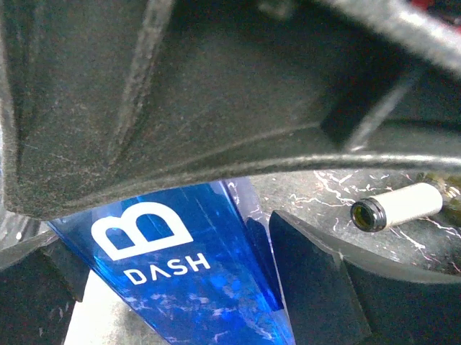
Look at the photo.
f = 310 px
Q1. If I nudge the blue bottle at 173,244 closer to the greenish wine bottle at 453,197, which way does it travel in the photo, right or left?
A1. right

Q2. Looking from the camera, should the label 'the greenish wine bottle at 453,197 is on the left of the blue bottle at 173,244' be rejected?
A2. yes

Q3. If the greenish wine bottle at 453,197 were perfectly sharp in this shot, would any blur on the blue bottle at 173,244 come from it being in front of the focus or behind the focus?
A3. in front of the focus

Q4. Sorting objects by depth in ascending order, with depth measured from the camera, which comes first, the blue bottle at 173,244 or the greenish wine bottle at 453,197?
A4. the blue bottle

